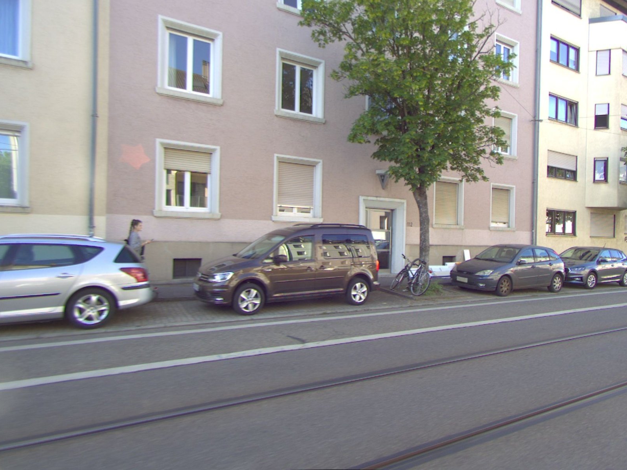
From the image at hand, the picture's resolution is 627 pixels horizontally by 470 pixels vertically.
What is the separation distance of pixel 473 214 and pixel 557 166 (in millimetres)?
6703

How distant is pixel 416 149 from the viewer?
10.3m

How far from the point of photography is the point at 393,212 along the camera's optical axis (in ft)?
46.6

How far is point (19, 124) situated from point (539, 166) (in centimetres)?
1943

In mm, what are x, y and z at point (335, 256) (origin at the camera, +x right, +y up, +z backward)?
(510, -472, -8870)

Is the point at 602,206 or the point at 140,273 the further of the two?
the point at 602,206

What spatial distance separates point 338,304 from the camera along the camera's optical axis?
8896mm

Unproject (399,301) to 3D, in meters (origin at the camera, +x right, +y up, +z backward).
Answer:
(2.11, -1.58, -9.35)

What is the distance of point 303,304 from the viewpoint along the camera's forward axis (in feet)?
28.8

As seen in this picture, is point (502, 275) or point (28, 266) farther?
point (502, 275)

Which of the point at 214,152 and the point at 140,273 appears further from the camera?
the point at 214,152

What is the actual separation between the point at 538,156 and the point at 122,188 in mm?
17617

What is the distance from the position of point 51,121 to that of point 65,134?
0.37 metres

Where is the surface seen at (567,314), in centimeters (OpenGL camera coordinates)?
(517, -157, -753)

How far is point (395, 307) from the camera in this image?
28.6 ft

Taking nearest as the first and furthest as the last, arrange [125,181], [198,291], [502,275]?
[198,291], [125,181], [502,275]

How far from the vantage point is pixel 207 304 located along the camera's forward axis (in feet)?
28.0

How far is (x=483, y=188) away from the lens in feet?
53.1

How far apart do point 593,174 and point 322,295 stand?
59.3ft

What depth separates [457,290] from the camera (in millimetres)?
10863

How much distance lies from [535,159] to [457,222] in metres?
5.91

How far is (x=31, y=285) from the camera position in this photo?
6.23 meters

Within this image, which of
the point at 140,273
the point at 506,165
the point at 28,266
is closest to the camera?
the point at 28,266
